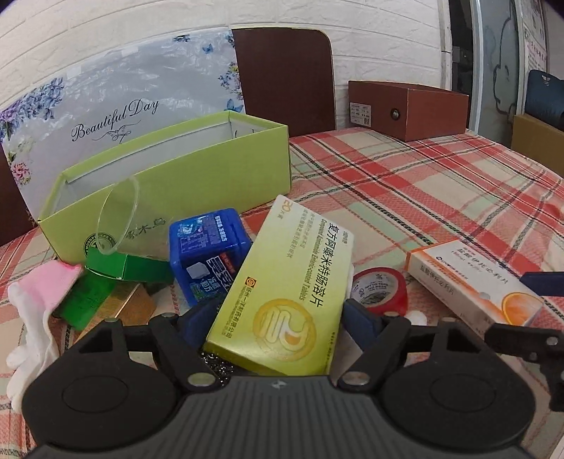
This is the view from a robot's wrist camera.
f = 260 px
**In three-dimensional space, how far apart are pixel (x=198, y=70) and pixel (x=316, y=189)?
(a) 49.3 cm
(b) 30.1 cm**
(b) 30.1 cm

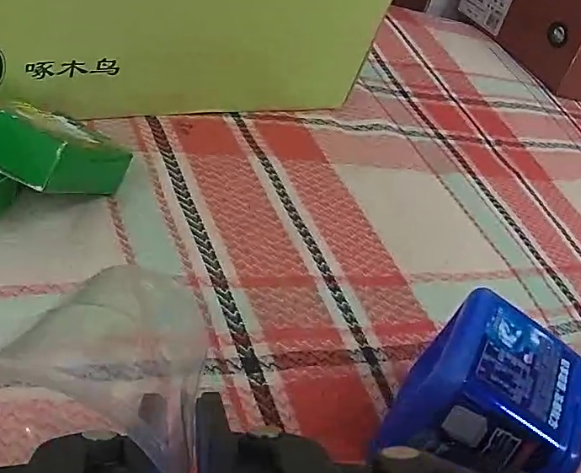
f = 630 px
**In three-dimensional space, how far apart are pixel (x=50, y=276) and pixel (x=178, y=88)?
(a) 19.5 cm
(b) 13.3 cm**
(b) 13.3 cm

